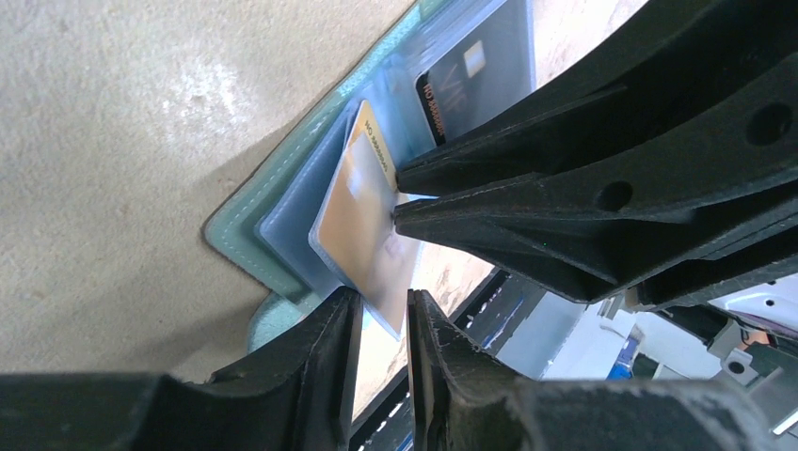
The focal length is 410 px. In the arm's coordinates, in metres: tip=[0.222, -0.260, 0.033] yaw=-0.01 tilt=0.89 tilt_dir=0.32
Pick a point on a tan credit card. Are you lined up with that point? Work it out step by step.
Tan credit card: at (359, 244)
Where the gripper would land if it went straight down: (375, 289)
Error right in the picture ~ -0.004 m
Error up in the picture ~ 0.022 m
Picture right, in the arm's axes = (cos(yaw), sin(yaw)) = (cos(-0.01), sin(-0.01)) = (1.000, -0.010)
Picture up, in the arm's axes = (-sin(yaw), cos(yaw)) = (0.010, 1.000)
Move = error right * picture right + error up * picture up = -0.004 * (1.000, -0.010) + 0.022 * (0.010, 1.000) = (-0.004, 0.022) m
Goal = tip + move = (0.222, -0.260) + (-0.004, 0.022) = (0.218, -0.238) m
Length of the move = sqrt((-0.004)**2 + 0.022**2) = 0.022 m
Lined up (within 0.02 m)? 0.022 >= 0.02, so no
